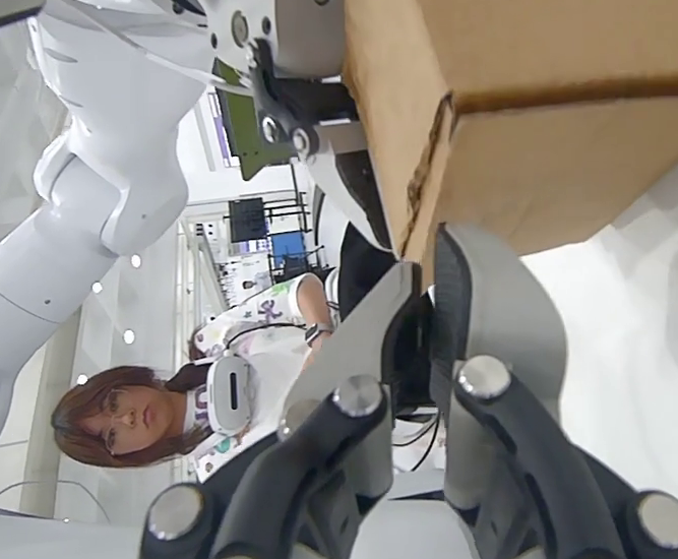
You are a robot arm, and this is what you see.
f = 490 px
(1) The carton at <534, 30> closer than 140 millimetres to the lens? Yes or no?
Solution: yes
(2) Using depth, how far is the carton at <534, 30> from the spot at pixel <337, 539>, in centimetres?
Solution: 10 centimetres
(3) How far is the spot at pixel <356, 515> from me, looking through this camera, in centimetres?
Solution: 9 centimetres
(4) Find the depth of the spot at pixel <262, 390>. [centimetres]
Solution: 105 centimetres
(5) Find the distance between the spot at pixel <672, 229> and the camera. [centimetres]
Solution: 13 centimetres
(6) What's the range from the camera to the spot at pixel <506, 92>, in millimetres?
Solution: 84 millimetres
